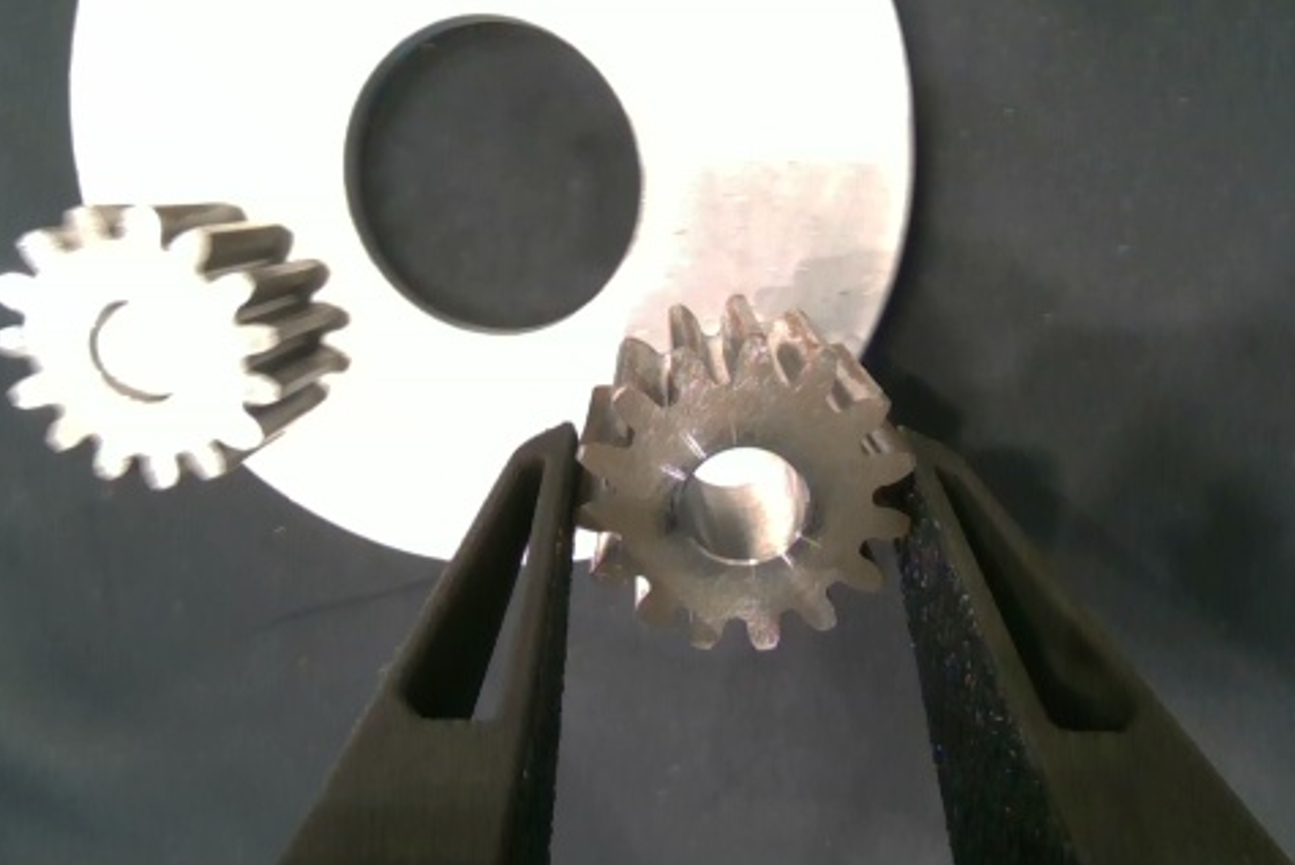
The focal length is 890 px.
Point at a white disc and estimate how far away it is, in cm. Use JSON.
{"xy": [216, 77], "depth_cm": 14.7}
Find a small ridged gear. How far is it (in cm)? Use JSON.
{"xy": [751, 388], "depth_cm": 10.4}
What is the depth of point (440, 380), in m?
0.163
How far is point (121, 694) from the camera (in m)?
0.194
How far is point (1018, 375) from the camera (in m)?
0.167
